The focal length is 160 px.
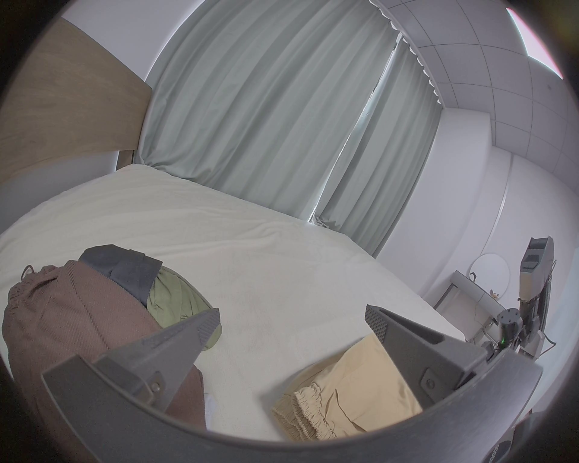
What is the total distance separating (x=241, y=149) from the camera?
96.9cm

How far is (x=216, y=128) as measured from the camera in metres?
0.82

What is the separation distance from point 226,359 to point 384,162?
73.98 inches

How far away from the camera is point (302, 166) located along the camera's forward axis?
116.3 centimetres

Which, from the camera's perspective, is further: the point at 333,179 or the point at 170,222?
the point at 333,179

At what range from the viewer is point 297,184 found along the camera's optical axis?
1230 mm

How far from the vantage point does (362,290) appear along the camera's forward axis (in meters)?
0.59

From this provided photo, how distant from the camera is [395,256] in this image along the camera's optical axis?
73.11 inches

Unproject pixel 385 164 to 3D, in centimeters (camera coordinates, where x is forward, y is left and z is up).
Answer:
(141.2, -101.8, 71.3)

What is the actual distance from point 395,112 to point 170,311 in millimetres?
2069

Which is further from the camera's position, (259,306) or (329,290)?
(329,290)

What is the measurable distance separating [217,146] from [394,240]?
227.1 cm

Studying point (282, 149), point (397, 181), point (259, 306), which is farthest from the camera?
point (397, 181)

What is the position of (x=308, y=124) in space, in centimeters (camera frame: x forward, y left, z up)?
(100.8, -13.9, 78.6)

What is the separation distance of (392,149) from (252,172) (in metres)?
1.46

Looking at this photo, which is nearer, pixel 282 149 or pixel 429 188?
pixel 282 149

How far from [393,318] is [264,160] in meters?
1.15

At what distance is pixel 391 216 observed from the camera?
1.84 meters

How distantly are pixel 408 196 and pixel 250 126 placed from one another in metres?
2.14

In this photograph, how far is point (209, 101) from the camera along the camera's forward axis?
28.07 inches

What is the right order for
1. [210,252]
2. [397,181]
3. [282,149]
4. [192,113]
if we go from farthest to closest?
1. [397,181]
2. [282,149]
3. [192,113]
4. [210,252]

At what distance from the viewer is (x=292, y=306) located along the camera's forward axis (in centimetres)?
35.0

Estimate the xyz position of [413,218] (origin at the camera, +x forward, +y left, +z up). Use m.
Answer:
(1.749, -1.663, 0.177)
